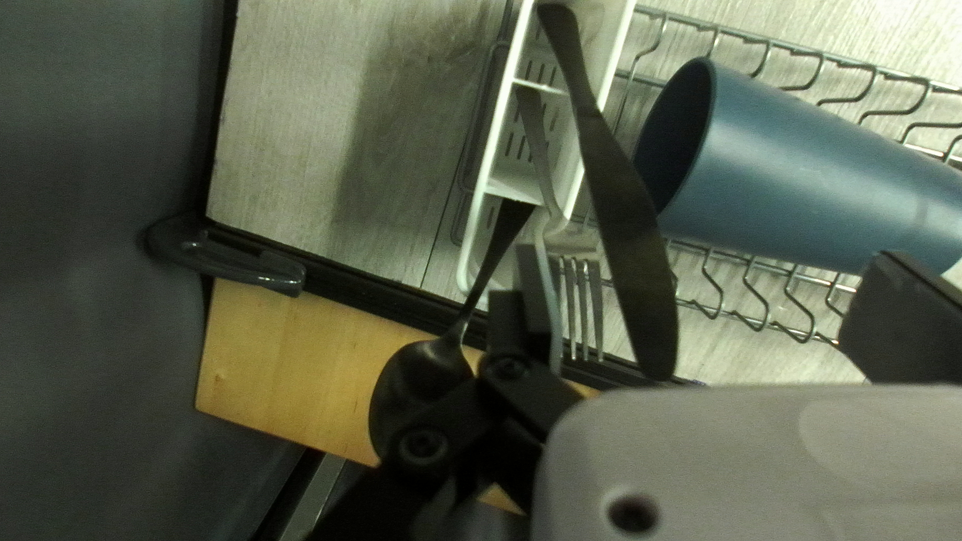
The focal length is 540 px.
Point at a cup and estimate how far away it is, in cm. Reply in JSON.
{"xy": [783, 185], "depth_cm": 23.6}
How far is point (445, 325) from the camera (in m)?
0.372
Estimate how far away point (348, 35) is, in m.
0.328
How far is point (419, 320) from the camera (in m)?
0.373
